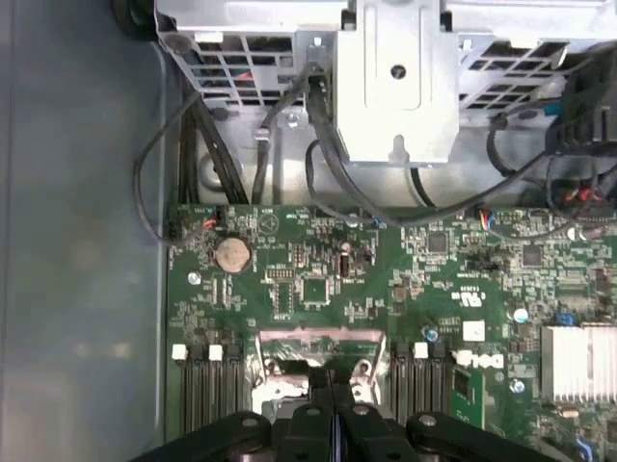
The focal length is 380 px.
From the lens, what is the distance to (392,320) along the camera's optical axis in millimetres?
229

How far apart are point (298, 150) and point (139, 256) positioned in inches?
4.53

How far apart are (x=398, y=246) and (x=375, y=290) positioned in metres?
0.030

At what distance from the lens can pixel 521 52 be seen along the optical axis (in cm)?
16.8

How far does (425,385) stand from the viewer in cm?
22.5

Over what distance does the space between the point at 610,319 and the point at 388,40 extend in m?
0.214

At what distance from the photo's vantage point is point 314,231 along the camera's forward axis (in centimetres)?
23.1

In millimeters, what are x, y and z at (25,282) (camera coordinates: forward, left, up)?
(114, 85, -14)

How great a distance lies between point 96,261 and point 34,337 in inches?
1.73

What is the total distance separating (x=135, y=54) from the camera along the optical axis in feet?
0.623

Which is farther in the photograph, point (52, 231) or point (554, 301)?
point (554, 301)

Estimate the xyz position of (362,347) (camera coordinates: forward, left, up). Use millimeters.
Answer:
(229, -34, -67)

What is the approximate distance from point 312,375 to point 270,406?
0.099ft

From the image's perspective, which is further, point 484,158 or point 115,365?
point 484,158

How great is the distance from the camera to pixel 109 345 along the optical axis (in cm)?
16.8

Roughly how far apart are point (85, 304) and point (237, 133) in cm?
14.4

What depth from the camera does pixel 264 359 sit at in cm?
22.7

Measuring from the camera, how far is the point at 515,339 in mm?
230

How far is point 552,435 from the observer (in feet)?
0.747

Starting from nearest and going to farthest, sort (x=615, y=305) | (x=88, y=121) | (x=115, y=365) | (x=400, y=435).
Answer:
(x=400, y=435), (x=88, y=121), (x=115, y=365), (x=615, y=305)

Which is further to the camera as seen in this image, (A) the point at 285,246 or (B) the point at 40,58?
(A) the point at 285,246

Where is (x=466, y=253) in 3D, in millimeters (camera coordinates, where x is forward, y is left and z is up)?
(231, -97, -11)

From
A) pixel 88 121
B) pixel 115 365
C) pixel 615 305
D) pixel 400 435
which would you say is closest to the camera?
pixel 400 435
